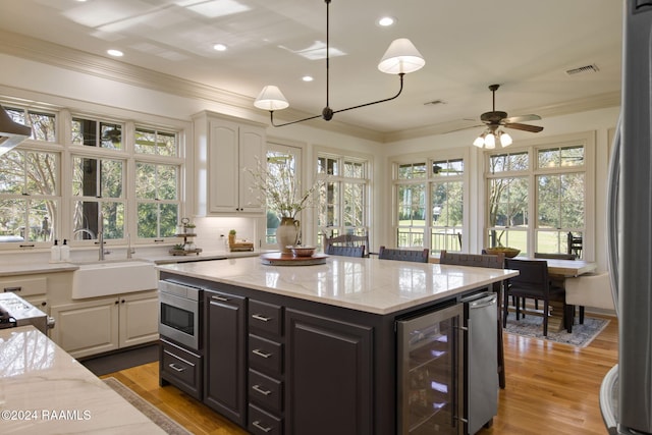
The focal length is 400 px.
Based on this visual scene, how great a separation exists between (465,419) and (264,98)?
8.42 feet

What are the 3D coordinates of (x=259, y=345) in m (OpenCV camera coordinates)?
(-0.37, 0.71, 2.21)

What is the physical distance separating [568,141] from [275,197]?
473cm

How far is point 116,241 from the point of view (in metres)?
4.37

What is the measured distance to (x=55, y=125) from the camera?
4004 millimetres

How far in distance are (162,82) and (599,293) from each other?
5.36m

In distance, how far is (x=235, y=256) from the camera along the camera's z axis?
16.0 ft

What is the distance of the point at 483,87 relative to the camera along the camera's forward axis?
196 inches

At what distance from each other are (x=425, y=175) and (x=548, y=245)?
233 centimetres

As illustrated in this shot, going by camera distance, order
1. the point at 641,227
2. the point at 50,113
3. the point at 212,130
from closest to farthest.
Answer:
the point at 641,227 → the point at 50,113 → the point at 212,130

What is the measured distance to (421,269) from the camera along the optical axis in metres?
2.78

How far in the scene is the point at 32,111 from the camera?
3.88 metres

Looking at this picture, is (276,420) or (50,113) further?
(50,113)

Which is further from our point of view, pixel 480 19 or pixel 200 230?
pixel 200 230

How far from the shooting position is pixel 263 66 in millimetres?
4340

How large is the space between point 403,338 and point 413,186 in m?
6.06

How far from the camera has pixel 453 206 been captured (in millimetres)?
6953

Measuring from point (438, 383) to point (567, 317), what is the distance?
325cm

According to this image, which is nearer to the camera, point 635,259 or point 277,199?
point 635,259

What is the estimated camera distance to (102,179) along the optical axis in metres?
4.35

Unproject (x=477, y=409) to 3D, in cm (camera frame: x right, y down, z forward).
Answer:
(85, 108, 225)

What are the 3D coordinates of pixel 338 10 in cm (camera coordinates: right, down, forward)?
(10, -163, 314)

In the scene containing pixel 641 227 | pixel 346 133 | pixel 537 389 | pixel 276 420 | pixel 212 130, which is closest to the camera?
pixel 641 227
